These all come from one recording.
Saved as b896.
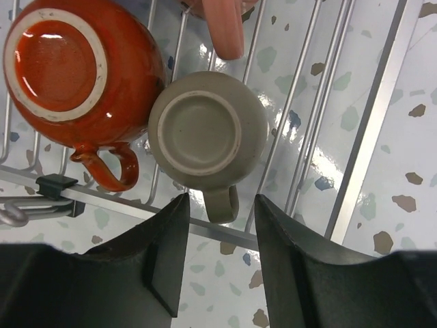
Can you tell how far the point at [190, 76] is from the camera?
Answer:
5.0 inches
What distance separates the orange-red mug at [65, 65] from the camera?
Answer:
4.8 inches
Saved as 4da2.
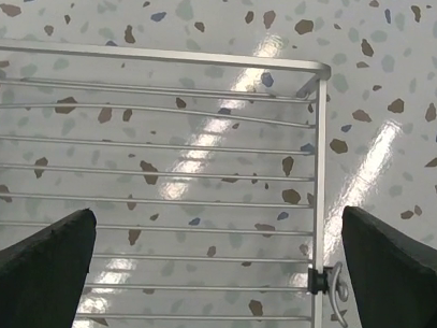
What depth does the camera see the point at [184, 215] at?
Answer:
15.8 inches
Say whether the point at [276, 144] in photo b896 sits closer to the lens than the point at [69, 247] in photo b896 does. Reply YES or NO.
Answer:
YES
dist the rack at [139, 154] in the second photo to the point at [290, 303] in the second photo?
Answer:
8.0 inches
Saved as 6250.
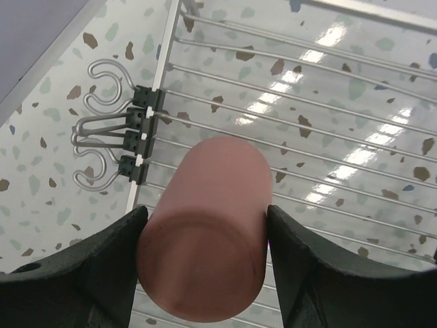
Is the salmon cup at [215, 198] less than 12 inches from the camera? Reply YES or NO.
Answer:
YES
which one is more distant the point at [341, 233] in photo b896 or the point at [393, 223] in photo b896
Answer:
the point at [393, 223] in photo b896
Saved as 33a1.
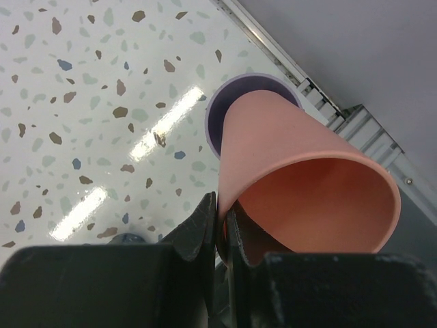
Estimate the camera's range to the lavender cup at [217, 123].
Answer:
9.6 inches
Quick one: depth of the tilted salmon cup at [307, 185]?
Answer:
7.2 inches
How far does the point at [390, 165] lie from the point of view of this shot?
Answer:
15.8 inches
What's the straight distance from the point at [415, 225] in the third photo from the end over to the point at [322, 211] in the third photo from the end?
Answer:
5.4 inches
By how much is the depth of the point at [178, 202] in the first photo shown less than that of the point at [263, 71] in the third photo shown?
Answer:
6.4 inches
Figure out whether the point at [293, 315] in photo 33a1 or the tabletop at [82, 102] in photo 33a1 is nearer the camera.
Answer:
the point at [293, 315] in photo 33a1
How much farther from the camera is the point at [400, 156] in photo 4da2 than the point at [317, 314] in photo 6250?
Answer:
13.7 inches
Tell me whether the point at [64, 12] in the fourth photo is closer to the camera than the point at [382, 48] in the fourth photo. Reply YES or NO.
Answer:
NO
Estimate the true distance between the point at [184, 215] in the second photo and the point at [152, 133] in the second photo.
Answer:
3.3 inches
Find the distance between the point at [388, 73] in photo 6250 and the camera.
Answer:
11.0 inches
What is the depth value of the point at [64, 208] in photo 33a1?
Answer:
15.1 inches
